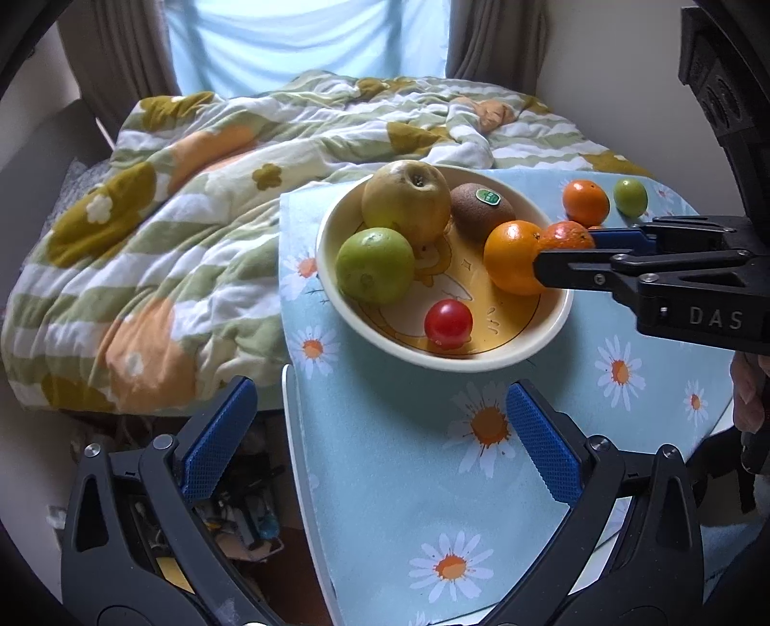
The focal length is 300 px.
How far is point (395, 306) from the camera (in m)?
0.213
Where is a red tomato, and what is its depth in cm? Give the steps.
Location: (448, 323)
Opposite edges: (448, 298), (448, 350)
Apparent size = 350 - 298 = 52 px
True size ~ 3.2 cm
Distance from the camera = focal length * true size / apparent size = 300 * 3.2 / 52 = 18.5 cm
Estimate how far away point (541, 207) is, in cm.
29.0
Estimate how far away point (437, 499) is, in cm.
14.6
